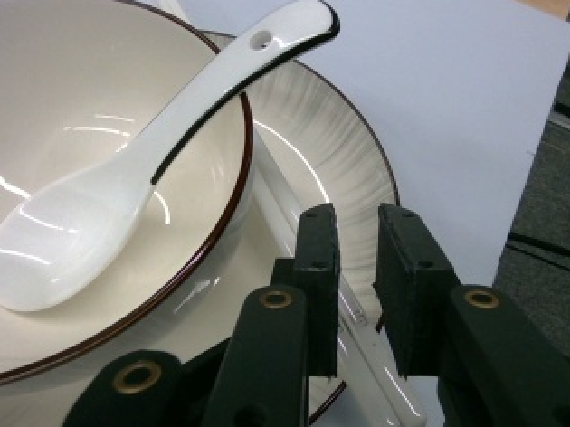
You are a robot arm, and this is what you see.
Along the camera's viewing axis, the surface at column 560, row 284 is 801 mm out.
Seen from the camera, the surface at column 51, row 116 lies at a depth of 141 mm.
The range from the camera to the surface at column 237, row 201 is 94 mm.
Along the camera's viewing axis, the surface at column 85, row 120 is 142 mm out.
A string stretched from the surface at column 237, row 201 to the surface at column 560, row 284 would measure 949 mm.
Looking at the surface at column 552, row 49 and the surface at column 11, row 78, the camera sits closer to the surface at column 11, row 78.
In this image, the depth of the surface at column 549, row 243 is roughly 845 mm.
